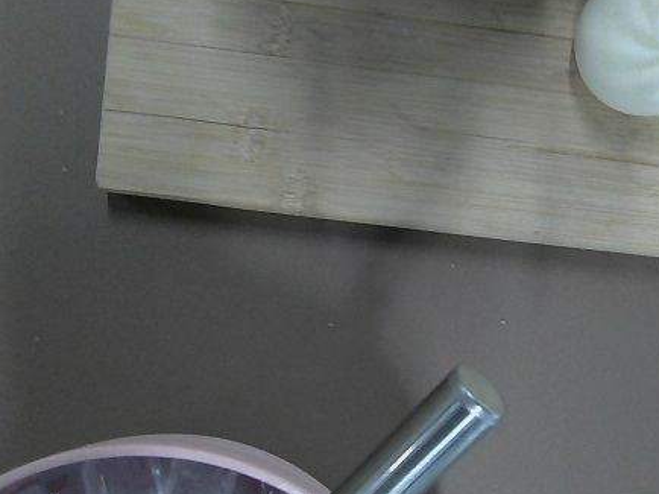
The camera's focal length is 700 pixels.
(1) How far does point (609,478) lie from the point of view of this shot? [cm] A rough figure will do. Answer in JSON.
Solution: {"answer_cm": 31}
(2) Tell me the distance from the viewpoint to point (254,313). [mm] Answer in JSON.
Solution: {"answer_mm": 320}
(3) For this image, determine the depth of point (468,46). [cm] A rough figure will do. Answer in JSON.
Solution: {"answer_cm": 30}
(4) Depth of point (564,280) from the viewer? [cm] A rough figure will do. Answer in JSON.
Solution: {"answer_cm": 31}
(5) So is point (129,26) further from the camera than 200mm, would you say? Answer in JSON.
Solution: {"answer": true}
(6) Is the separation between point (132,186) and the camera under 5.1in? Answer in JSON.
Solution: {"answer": false}
